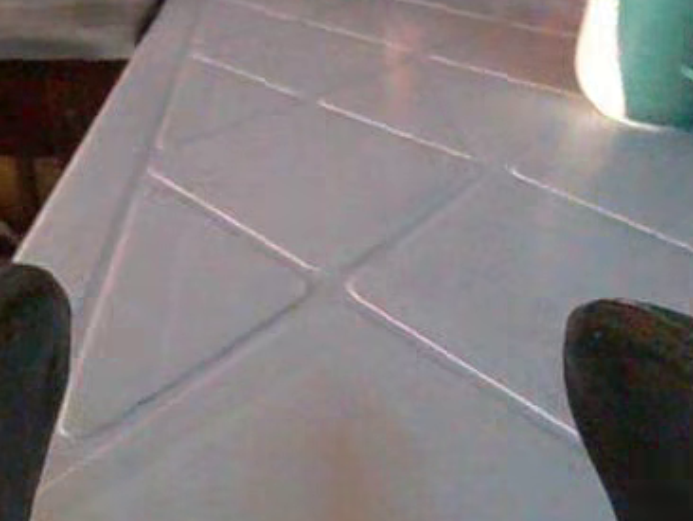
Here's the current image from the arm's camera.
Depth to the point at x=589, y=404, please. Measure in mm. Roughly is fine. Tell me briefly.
About 99 mm.
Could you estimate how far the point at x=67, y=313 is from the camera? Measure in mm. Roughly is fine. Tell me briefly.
Looks like 97 mm.
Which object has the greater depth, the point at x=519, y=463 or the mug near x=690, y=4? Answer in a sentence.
It would be the mug near x=690, y=4.
